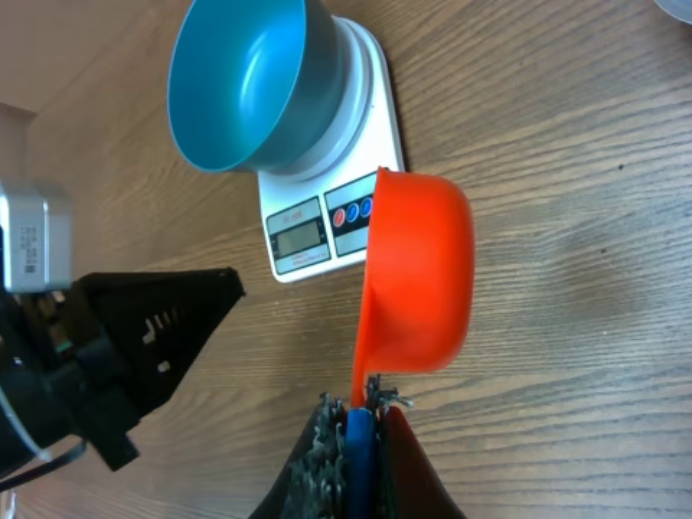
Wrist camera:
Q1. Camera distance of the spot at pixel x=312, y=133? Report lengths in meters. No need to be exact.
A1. Approximately 0.35 m.

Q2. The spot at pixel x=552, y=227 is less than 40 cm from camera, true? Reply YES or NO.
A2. YES.

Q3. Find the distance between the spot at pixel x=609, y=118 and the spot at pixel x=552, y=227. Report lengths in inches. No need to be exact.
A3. Approximately 3 in.

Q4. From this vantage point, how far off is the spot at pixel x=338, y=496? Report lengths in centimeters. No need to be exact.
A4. Approximately 6 cm.

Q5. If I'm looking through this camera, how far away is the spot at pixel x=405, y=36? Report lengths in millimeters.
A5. Approximately 380 mm.

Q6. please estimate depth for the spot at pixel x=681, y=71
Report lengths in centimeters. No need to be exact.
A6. Approximately 25 cm.

